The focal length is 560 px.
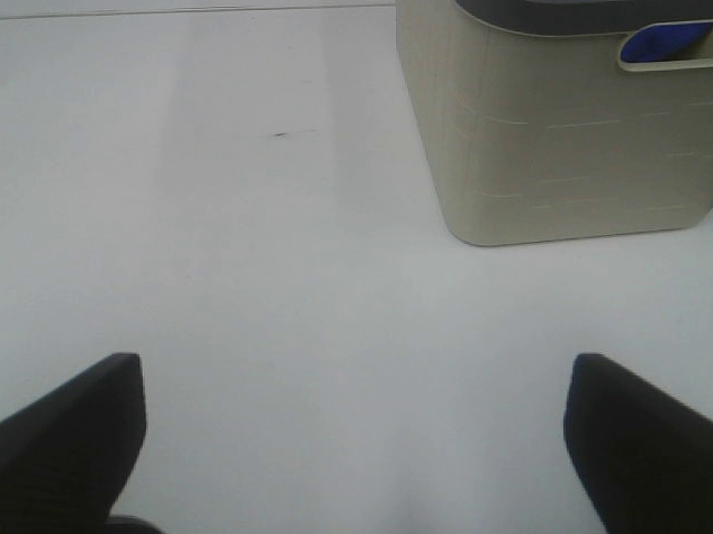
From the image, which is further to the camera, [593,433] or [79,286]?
[79,286]

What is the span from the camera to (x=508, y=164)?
36.4cm

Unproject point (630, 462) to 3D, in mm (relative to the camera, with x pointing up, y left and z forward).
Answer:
(-34, -48, 100)

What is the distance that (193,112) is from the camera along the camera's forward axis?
559 millimetres

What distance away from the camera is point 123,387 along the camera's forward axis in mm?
108

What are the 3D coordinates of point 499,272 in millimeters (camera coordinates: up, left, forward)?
(-4, -111, 435)

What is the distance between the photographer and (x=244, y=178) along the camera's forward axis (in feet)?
1.646

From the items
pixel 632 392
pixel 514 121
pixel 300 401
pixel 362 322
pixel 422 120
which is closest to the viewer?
pixel 632 392

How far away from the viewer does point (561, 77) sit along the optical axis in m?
0.303

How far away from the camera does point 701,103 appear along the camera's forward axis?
0.331m

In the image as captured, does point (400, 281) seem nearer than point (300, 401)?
No

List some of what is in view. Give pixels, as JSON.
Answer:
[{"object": "blue handle", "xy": [666, 43]}]

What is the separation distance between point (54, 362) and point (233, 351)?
0.121m

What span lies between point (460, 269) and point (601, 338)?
0.110 meters

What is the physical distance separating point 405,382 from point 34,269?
29.9cm

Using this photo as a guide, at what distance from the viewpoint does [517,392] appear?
14.76 inches

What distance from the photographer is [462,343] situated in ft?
1.306

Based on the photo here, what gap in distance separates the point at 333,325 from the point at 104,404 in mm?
309
